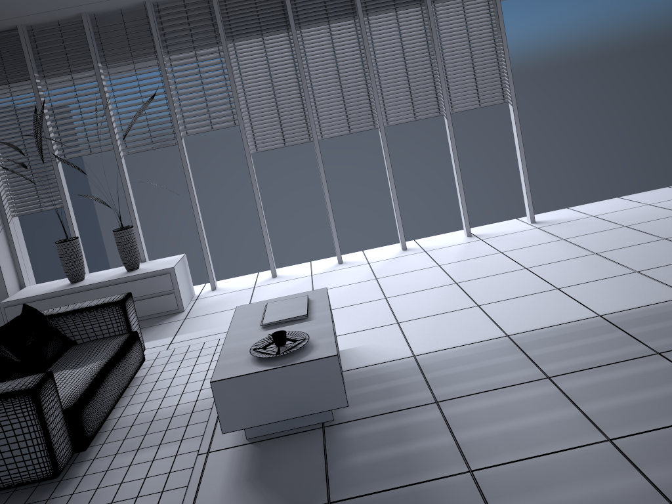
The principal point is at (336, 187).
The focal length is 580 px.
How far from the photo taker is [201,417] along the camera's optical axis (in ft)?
11.0

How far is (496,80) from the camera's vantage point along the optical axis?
6.23m

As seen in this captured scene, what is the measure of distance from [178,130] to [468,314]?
3502 mm

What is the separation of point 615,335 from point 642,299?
582 mm

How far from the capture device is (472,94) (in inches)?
245

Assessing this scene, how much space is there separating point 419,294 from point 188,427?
7.11ft

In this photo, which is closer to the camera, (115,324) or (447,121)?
(115,324)

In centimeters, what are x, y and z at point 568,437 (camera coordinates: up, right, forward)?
(-108, 101, 251)

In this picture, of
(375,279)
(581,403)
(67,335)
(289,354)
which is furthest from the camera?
(375,279)

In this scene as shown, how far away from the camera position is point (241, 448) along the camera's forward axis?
2.94m

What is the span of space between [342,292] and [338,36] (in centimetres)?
269

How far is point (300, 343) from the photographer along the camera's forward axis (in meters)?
3.08

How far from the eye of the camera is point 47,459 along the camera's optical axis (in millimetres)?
2862

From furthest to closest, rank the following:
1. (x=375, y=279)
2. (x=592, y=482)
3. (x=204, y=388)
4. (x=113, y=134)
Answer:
(x=113, y=134) > (x=375, y=279) > (x=204, y=388) > (x=592, y=482)

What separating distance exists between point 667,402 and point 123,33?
5601mm

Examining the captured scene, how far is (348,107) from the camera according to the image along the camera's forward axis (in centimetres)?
616

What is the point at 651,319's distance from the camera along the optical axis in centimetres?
347

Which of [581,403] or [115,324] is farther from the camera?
[115,324]

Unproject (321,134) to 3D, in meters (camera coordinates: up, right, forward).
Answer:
(0.57, -0.16, 6.19)

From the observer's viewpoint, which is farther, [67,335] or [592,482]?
[67,335]

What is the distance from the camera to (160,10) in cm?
597

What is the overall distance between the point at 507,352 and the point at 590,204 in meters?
3.83

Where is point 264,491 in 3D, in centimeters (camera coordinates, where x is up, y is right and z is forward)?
(-134, -32, 255)
